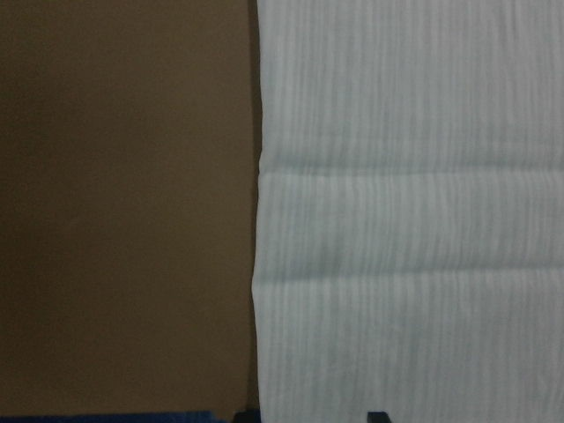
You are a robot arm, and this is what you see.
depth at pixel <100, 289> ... 0.156 m
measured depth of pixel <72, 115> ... 0.161 m
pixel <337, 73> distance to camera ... 0.168 m
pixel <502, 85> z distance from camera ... 0.173 m
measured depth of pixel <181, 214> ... 0.160 m
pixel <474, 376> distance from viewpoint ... 0.162 m
